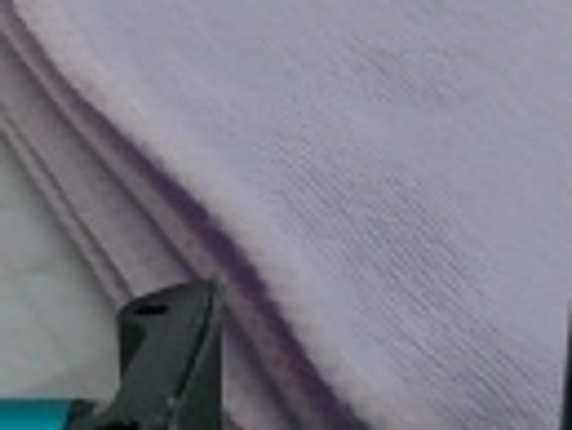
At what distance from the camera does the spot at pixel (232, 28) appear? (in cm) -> 18.2 cm.
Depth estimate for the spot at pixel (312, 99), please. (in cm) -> 17.8 cm.
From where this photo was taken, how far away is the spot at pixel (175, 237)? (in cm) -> 13.2 cm.
